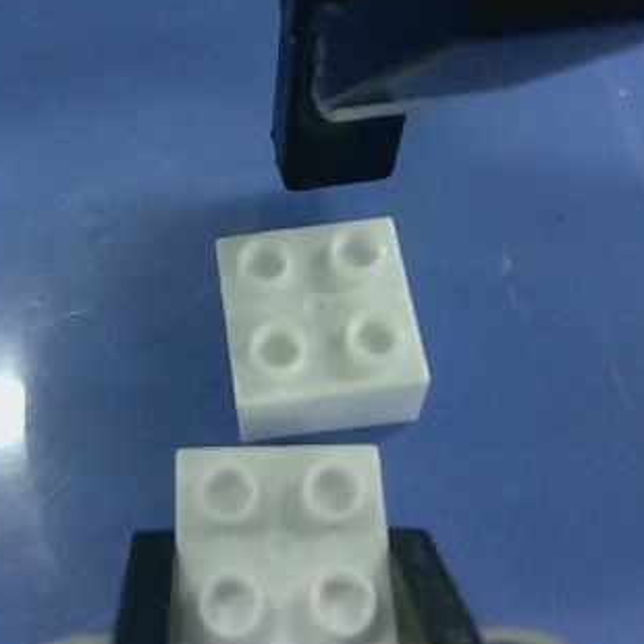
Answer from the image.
The width across the block located at (325,352) works out to 3.1 cm.
The block located at (325,352) sits 15.9 cm from the camera.
